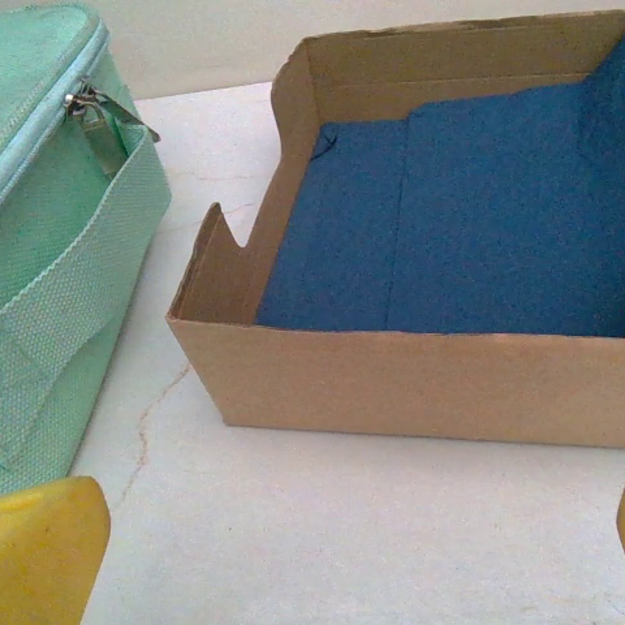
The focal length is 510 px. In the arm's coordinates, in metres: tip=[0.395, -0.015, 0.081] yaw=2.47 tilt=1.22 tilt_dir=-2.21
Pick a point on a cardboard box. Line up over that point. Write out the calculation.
Cardboard box: at (456, 378)
Spot straight below the gripper: (384, 603)
Gap right in the picture ~ 0.024 m
Gap up in the picture ~ 0.044 m
Picture right, in the arm's axes = (cos(yaw), sin(yaw)) = (cos(2.47), sin(2.47)) = (-0.783, 0.622)
Picture up, in the arm's axes = (-sin(yaw), cos(yaw)) = (-0.622, -0.783)
Move = gap right * picture right + gap up * picture up = 0.024 * (-0.783, 0.622) + 0.044 * (-0.622, -0.783) = (-0.046, -0.020) m
Target = tip + move = (0.395, -0.015) + (-0.046, -0.020) = (0.349, -0.035) m
Length of the move = sqrt((-0.046)**2 + (-0.020)**2) = 0.050 m
Lined up before moving (within 0.02 m)? 0.050 >= 0.02, so no
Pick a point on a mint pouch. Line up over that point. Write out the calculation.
Mint pouch: at (13, 261)
Spot straight below the gripper: (384, 603)
Gap right in the picture ~ -0.104 m
Gap up in the picture ~ 0.078 m
Picture right, in the arm's axes = (cos(yaw), sin(yaw)) = (cos(2.47), sin(2.47)) = (-0.783, 0.622)
Picture up, in the arm's axes = (-sin(yaw), cos(yaw)) = (-0.622, -0.783)
Move = gap right * picture right + gap up * picture up = -0.104 * (-0.783, 0.622) + 0.078 * (-0.622, -0.783) = (0.033, -0.126) m
Target = tip + move = (0.395, -0.015) + (0.033, -0.126) = (0.428, -0.141) m
Length of the move = sqrt(0.033**2 + (-0.126)**2) = 0.130 m
Lined up before moving (within 0.02 m)? 0.130 >= 0.02, so no
